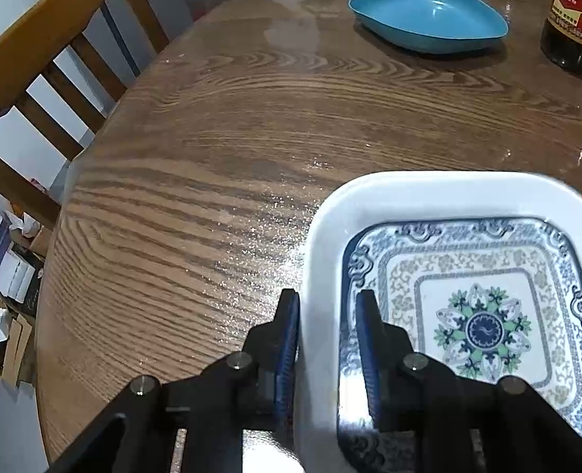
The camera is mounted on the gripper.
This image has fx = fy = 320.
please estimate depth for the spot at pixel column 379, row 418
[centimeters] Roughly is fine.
About 7 centimeters
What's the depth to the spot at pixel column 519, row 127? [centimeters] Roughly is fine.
About 17 centimeters
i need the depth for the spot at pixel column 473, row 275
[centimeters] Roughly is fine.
About 13 centimeters
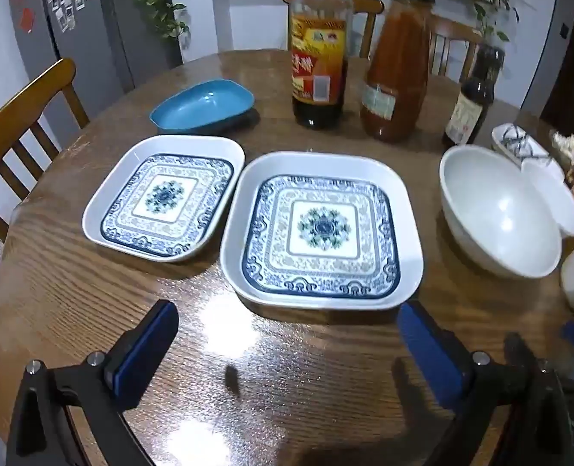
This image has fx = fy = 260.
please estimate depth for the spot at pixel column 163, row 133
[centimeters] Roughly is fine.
About 27 centimeters
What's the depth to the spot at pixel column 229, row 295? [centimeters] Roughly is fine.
About 17 centimeters
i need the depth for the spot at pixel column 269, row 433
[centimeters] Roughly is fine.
About 12 centimeters
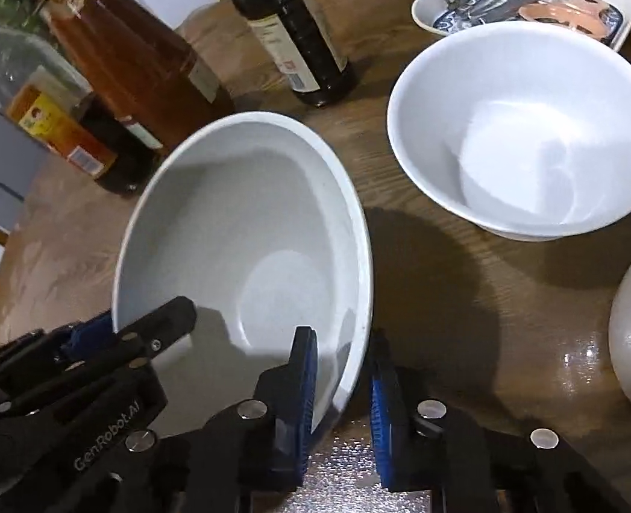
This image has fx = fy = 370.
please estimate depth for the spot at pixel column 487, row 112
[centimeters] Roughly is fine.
About 17 centimeters
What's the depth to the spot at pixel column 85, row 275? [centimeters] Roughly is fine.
About 29 centimeters
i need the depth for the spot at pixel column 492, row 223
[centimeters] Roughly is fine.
About 11 centimeters
